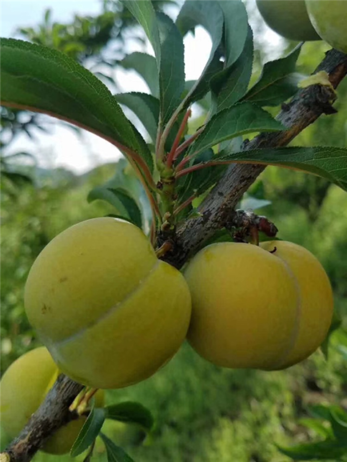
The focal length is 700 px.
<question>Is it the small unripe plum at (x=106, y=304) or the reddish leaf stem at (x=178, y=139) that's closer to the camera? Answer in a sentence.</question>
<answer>The small unripe plum sits closer.</answer>
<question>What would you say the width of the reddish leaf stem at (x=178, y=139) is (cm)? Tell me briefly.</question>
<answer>Somewhere near 0.2 centimeters.</answer>
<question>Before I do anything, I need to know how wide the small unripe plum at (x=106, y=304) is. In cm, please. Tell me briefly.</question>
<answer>Looks like 4.8 centimeters.</answer>
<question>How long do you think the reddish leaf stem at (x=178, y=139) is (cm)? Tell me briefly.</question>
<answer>Best guess, 2.0 centimeters.</answer>
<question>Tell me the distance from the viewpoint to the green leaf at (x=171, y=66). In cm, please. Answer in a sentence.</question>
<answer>The green leaf at (x=171, y=66) sits about 23.3 centimeters away.</answer>
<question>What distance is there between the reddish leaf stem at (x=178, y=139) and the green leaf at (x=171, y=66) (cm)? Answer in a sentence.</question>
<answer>They're about 2.6 centimeters apart.</answer>
